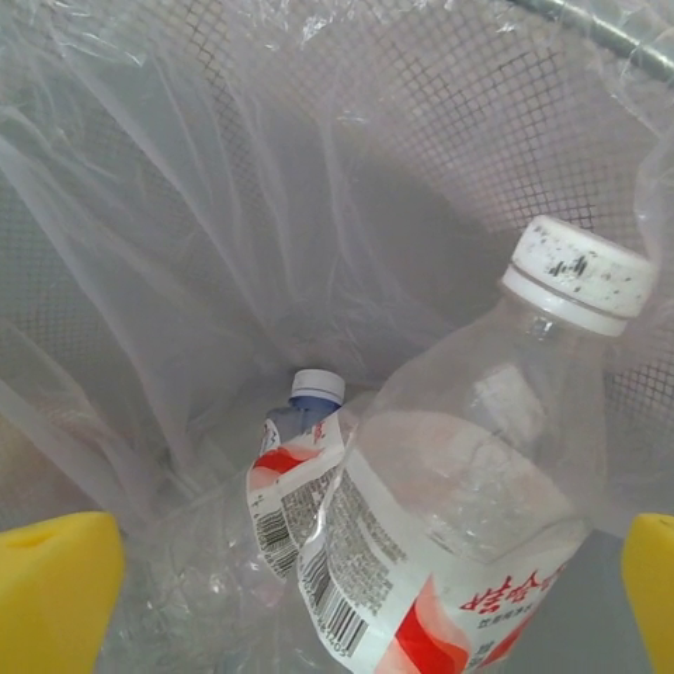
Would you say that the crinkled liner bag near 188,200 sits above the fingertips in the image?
yes
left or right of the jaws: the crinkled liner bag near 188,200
left
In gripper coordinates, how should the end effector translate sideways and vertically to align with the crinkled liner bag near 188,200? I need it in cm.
6.1 to the left, 3.2 up
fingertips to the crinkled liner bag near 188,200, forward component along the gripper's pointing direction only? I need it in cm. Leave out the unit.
11.5
